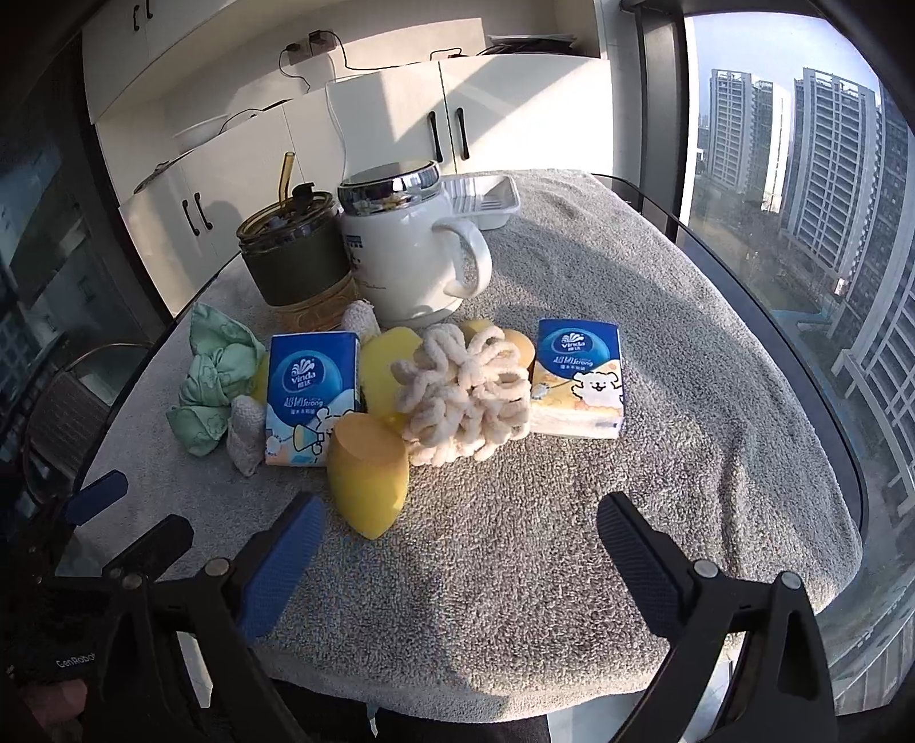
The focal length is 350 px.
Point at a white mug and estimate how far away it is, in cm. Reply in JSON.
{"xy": [405, 248], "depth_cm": 22.4}
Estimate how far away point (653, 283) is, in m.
0.284
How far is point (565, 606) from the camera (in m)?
0.131
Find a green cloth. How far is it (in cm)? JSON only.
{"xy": [227, 349], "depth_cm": 19.0}
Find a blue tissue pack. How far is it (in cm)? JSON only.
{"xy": [313, 388], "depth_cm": 17.8}
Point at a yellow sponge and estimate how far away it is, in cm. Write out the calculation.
Location: (366, 458)
Edge pixels: (326, 468), (408, 484)
Size in pixels = √((408 − 326)² + (484 − 468)²) = 84 px
Actual size ≈ 3.8 cm
Depth = focal length × actual size ÷ size in pixels = 350 × 3.8 ÷ 84 = 15.8 cm
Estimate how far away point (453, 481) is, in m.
0.182
